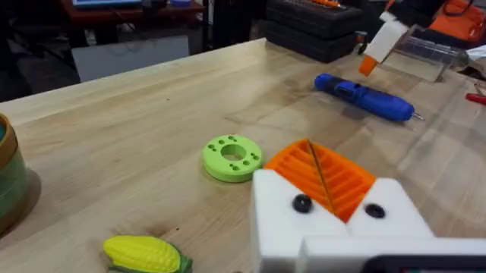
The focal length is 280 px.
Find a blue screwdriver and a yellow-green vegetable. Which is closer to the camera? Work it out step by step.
Blue screwdriver: at (387, 105), depth ≈ 54.0 cm
Yellow-green vegetable: at (144, 254), depth ≈ 26.6 cm
Depths: 26.6 < 54.0
Closer to the camera: yellow-green vegetable
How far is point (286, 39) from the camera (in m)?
0.823
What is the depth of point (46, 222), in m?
0.314
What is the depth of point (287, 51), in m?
0.819
